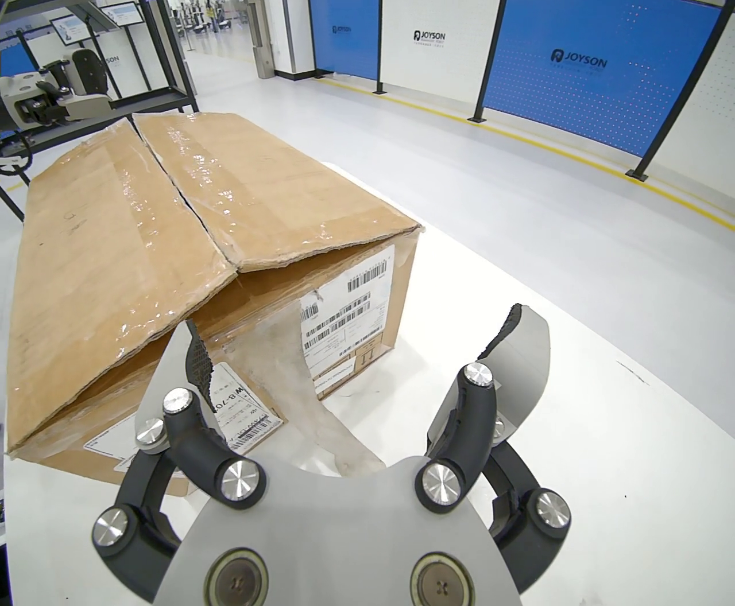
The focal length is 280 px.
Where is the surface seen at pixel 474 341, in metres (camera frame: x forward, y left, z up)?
(0.313, -0.143, -0.049)

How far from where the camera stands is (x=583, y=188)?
5.468 feet

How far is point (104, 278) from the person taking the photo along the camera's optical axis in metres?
0.157

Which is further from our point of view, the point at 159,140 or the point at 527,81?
the point at 527,81

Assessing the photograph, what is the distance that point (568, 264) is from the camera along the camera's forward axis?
125.6cm

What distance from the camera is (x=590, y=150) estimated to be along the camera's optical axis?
6.277 feet

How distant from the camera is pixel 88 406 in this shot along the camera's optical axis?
0.128m

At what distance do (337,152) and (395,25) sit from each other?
177.8 cm

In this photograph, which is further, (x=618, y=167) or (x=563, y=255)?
(x=618, y=167)

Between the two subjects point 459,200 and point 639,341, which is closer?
point 639,341

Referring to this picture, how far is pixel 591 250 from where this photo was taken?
130.7 cm

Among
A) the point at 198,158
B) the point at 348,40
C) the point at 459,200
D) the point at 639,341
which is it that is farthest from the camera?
the point at 348,40

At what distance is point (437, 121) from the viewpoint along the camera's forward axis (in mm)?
2437

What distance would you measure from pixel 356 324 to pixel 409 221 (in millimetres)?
90

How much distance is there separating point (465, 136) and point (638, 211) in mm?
1327

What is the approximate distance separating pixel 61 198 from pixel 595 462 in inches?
20.60

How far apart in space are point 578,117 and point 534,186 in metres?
0.815

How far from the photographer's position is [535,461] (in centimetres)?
23.5

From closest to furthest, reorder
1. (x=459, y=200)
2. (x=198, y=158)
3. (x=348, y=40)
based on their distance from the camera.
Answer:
(x=198, y=158)
(x=459, y=200)
(x=348, y=40)

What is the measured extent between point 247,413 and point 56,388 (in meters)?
0.115

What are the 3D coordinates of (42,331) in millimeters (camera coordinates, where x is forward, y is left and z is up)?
(145, 164, -17)

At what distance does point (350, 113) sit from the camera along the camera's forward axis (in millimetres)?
2690

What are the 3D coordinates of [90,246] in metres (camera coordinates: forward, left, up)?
(0.179, 0.168, 0.035)
